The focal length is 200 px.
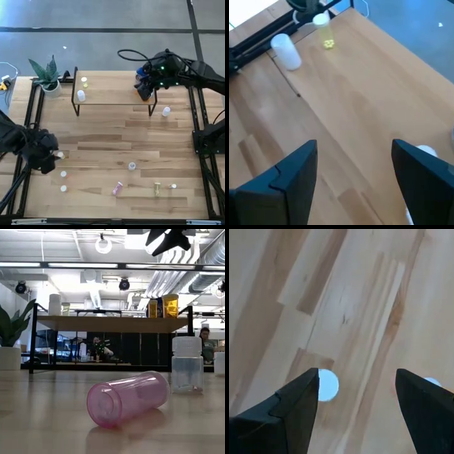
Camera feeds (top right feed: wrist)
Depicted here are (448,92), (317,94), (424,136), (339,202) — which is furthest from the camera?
(339,202)

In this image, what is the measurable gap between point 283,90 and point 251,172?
8.73 inches

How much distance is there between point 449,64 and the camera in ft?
4.877

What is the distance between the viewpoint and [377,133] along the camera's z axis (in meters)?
0.298

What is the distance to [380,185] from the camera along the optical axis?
10.52 inches

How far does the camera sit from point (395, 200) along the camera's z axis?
25.7 cm

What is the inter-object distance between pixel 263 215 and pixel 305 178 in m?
0.033

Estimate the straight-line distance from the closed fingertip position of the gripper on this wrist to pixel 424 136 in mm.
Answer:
206

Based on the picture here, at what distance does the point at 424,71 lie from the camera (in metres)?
0.329

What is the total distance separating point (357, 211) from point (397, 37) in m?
1.574

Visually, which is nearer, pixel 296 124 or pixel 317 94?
pixel 317 94

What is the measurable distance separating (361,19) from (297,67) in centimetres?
16.2

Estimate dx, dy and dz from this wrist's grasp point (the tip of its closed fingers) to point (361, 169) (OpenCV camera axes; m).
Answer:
(0.019, 0.060, 0.170)

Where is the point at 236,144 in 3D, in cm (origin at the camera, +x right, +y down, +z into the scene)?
(-26.2, 8.0, 49.9)

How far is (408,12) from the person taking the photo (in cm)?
178.7

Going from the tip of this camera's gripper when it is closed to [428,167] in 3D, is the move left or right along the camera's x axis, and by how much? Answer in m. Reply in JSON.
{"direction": "right", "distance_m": 0.023}

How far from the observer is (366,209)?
0.395 metres

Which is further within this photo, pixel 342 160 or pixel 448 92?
pixel 342 160

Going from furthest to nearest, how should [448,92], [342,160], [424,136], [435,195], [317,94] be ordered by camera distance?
[342,160], [317,94], [448,92], [424,136], [435,195]

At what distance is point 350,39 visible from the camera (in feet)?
1.263

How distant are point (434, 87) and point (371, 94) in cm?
9.8

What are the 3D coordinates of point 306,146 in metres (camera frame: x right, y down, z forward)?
(-0.016, 0.016, 0.095)

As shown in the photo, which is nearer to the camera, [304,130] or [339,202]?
[339,202]

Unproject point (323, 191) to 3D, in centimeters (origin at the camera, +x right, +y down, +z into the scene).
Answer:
(-3.9, 16.6, 42.2)

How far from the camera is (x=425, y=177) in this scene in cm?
7.3

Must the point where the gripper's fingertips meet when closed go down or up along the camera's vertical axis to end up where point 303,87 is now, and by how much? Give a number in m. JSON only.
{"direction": "up", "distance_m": 0.062}

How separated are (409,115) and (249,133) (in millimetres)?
396
